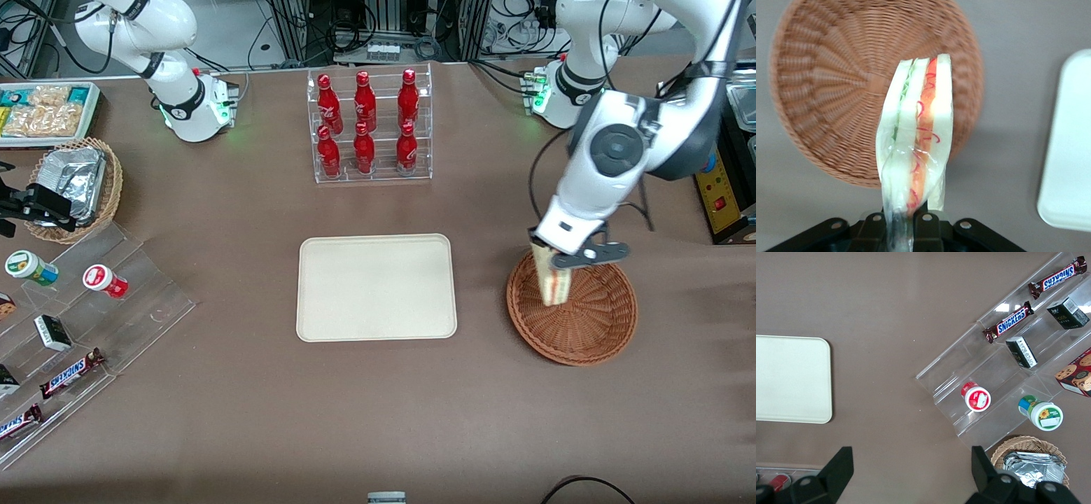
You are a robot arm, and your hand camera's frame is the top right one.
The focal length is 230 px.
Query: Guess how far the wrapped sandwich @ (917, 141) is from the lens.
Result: 14.6 cm
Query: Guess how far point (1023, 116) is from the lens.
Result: 34.3 cm
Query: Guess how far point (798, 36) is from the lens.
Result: 32.0 cm
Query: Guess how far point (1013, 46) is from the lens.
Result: 32.7 cm
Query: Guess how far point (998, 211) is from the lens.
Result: 37.4 cm
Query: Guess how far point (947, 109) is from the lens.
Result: 15.9 cm
